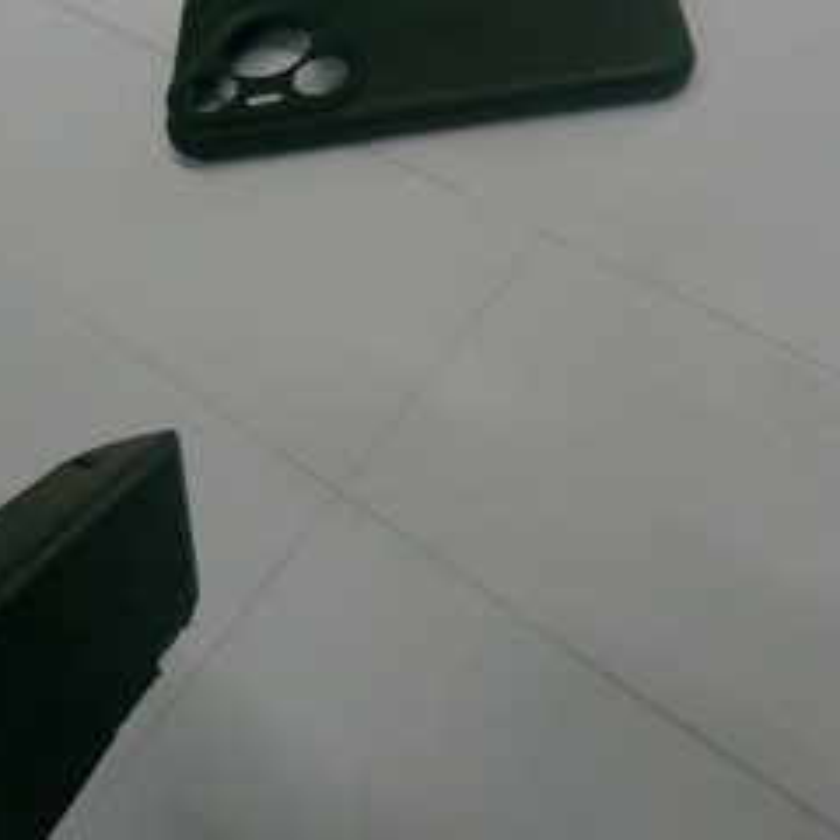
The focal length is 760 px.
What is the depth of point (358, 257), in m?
0.219
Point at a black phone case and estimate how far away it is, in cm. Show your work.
Location: (449, 61)
Endpoints: (176, 80), (687, 80)
Size in the image = 687 − 176 = 511 px
Real size ≈ 15.9 cm
Depth = focal length × real size ÷ size in the image = 760 × 15.9 ÷ 511 = 23.6 cm
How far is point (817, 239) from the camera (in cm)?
20.5
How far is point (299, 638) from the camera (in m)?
0.174
